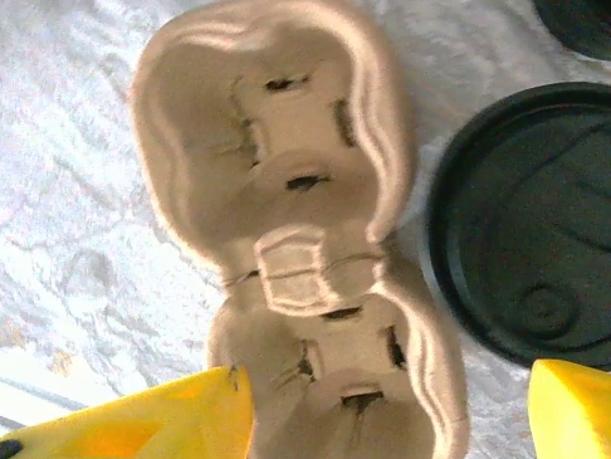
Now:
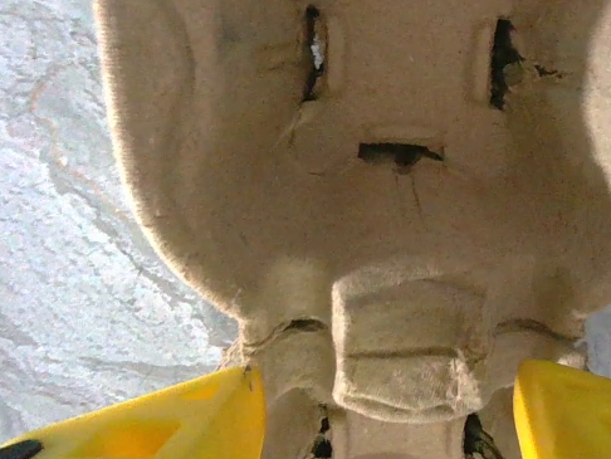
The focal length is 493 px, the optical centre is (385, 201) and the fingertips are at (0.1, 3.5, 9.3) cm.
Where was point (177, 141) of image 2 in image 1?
[175, 191]
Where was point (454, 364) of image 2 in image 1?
[315, 276]
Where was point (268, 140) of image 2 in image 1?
[232, 187]
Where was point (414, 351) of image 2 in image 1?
[295, 272]
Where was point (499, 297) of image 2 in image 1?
[342, 241]
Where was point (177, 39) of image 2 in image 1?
[166, 151]
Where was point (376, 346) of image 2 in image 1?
[277, 272]
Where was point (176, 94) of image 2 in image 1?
[170, 172]
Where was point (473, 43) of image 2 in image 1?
[327, 116]
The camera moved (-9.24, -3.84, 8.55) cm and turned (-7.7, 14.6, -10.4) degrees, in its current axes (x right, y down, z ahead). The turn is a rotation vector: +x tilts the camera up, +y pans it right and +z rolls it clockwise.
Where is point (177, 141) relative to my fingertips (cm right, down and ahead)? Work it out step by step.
Match in image 1: (175, 191)
Lens distortion: small
Without the rotation = (175, 191) rotated by (7.7, -14.6, 10.4) degrees = (12, 59)
Shift in x = 12 - 177 = -165 px
Pixels from centre = 12 - 385 = -373 px
Depth = (focal length * move right - pixels from centre * move ahead) / shift = (493 * (-9.24) - (-373) * 8.55) / (-165) = (-4555.32 - (-3189.15)) / (-165) = -1366.17 / (-165) = 8.3 cm
Right of the camera = (x - centre x) * depth / focal length = (177 - 385) * 8.3 / 493 = -3.5 cm
Down from the camera = (y - centre y) * depth / focal length = (141 - 201) * 8.3 / 493 = -1.0 cm
From the fingertips = (right, down, depth) - fingertips = (-3.5, -1.0, 8.3) - (0.1, 3.5, 9.3) = (-3.6, -4.5, -1.0) cm
Would the fingertips close on that exact spot? no
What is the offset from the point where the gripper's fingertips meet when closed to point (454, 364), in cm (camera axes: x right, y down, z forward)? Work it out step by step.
Match in image 1: (315, 276)
Lens distortion: small
Without the rotation = (315, 276) rotated by (7.7, -14.6, 10.4) degrees = (173, 186)
Shift in x = 173 - 454 = -281 px
Pixels from centre = 173 - 385 = -212 px
Depth = (focal length * move right - pixels from centre * move ahead) / shift = (493 * (-9.24) - (-212) * 8.55) / (-281) = (-4555.32 - (-1812.6)) / (-281) = -2742.72 / (-281) = 9.8 cm
Right of the camera = (x - centre x) * depth / focal length = (454 - 385) * 9.8 / 493 = 1.4 cm
Down from the camera = (y - centre y) * depth / focal length = (364 - 201) * 9.8 / 493 = 3.2 cm
From the fingertips = (right, down, depth) - fingertips = (1.4, 3.2, 9.8) - (0.1, 3.5, 9.3) = (1.3, -0.3, 0.5) cm
Would the fingertips close on that exact spot? maybe
